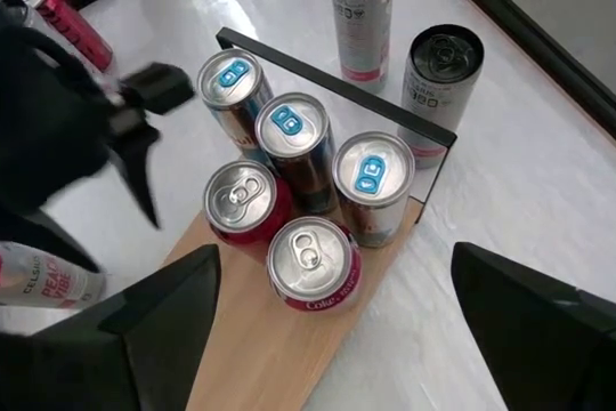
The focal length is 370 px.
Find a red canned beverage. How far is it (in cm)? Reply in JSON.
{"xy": [248, 195], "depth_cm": 25.9}
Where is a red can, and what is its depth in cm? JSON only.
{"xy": [78, 33], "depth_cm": 50.0}
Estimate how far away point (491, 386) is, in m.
0.336
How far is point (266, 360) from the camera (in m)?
0.339
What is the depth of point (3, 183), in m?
0.182
